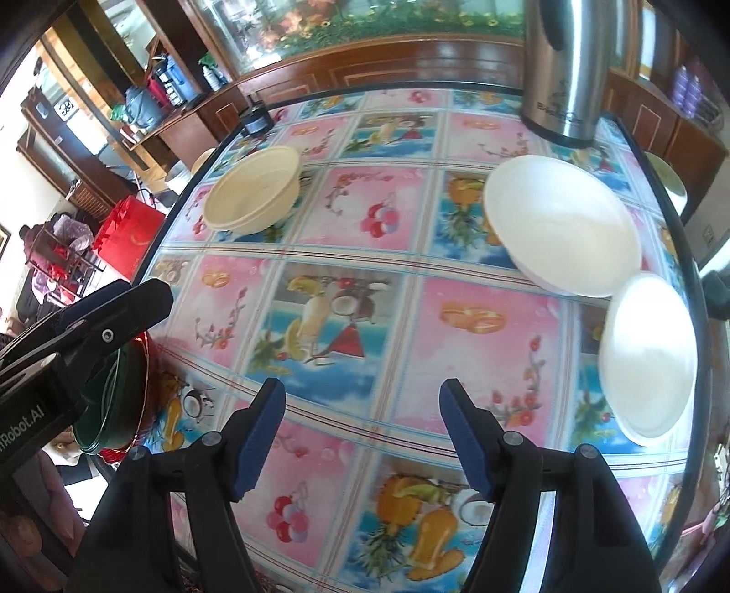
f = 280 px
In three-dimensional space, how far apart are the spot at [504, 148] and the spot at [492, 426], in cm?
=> Around 34.4 centimetres.
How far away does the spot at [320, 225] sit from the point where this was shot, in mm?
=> That's 295 millimetres.
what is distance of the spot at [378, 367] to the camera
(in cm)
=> Around 21.7 centimetres.
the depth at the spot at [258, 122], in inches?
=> Depth: 16.5 inches.
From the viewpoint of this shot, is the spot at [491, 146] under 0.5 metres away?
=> Yes.
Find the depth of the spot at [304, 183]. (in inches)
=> The spot at [304, 183] sits about 13.2 inches away.
